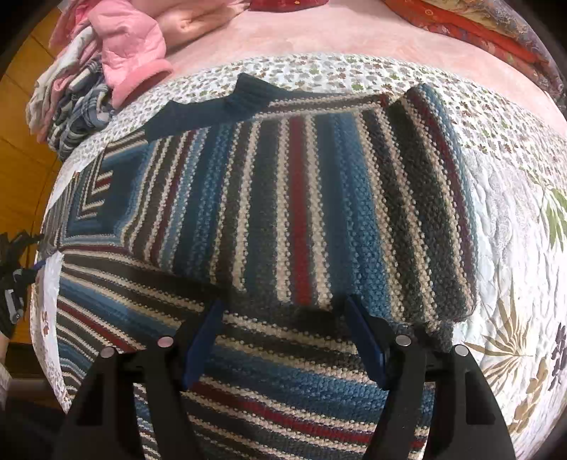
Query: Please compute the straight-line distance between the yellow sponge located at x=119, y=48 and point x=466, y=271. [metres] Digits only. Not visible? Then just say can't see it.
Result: can't see it
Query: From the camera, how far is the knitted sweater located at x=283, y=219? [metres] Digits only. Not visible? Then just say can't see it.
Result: 0.142
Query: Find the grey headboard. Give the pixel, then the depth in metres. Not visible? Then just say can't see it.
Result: can't see it
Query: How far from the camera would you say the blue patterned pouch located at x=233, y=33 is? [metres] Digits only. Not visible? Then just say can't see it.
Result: can't see it
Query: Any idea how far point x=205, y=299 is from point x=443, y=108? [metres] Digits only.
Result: 0.229
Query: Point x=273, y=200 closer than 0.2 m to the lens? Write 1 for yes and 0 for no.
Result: 1
